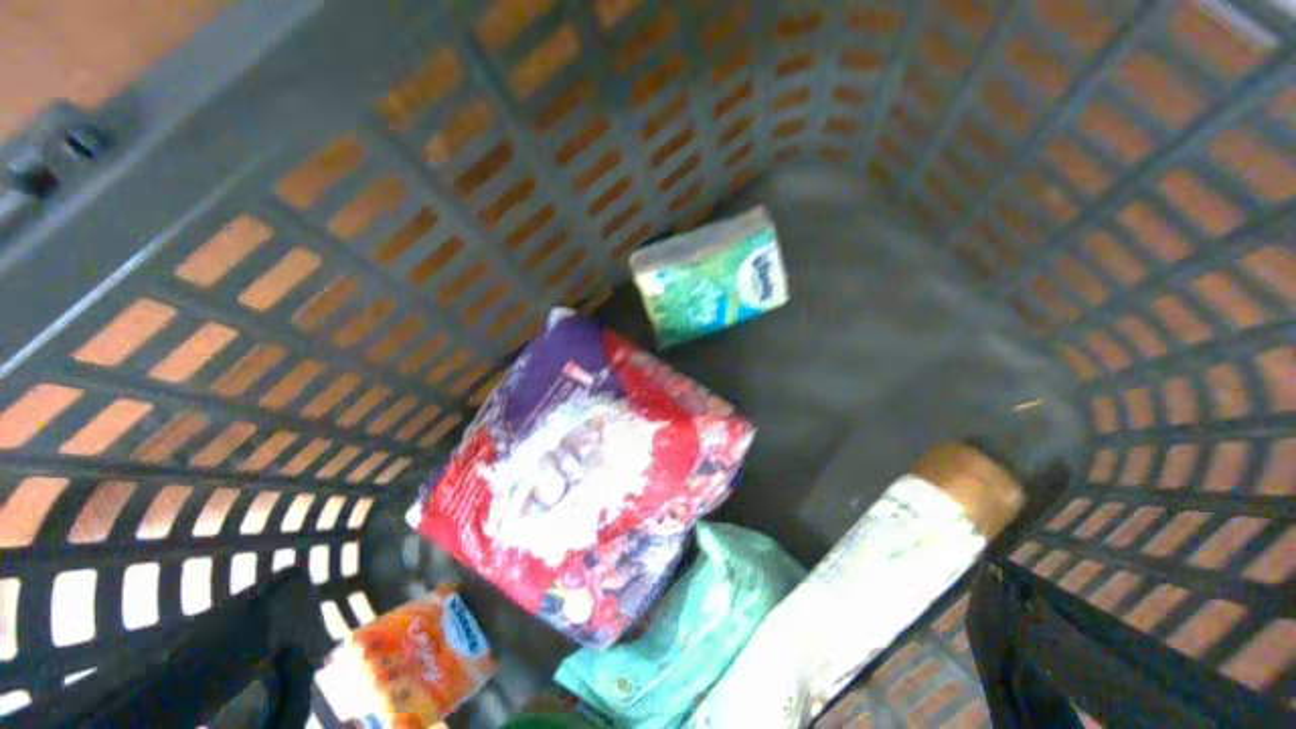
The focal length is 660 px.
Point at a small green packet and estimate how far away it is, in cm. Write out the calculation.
Position in the image: (709, 274)
Endpoints: (644, 301), (780, 254)
Size in the image = √((780 − 644)² + (301 − 254)²) = 144 px
Actual size ≈ 7.5 cm
Depth = focal length × actual size ÷ size in the image = 660 × 7.5 ÷ 144 = 34.4 cm
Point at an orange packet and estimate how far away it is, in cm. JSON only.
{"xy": [412, 665], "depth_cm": 30.1}
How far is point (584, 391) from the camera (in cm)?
30.3
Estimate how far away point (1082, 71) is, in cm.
21.2
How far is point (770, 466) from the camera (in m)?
0.349
